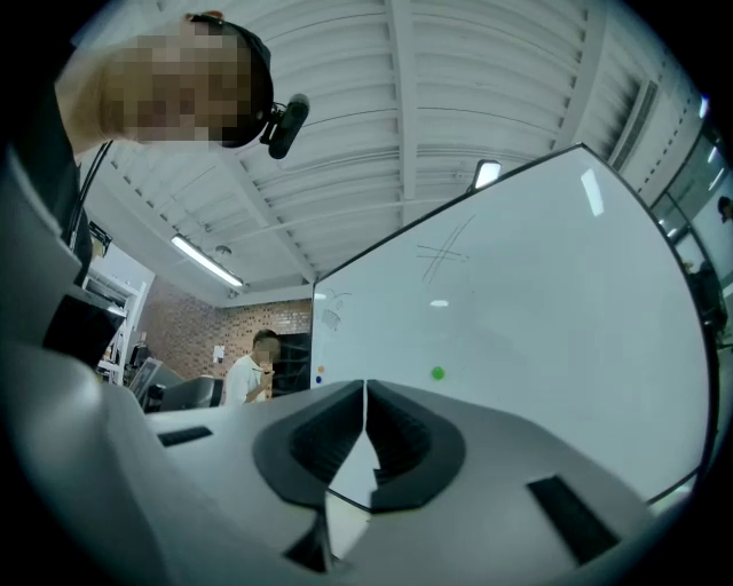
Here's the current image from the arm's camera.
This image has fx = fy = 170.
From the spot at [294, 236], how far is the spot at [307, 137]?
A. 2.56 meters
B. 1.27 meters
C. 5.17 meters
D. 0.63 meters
B
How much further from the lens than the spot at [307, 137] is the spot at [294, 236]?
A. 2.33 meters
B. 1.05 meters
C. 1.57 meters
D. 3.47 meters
B
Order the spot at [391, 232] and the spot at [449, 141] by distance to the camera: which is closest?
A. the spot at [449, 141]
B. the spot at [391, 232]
A
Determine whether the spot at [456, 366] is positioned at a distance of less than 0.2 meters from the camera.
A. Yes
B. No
B
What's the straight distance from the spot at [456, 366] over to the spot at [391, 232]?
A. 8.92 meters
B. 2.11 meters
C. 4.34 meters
B
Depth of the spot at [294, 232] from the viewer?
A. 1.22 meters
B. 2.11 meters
B
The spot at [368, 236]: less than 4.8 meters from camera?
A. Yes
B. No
A
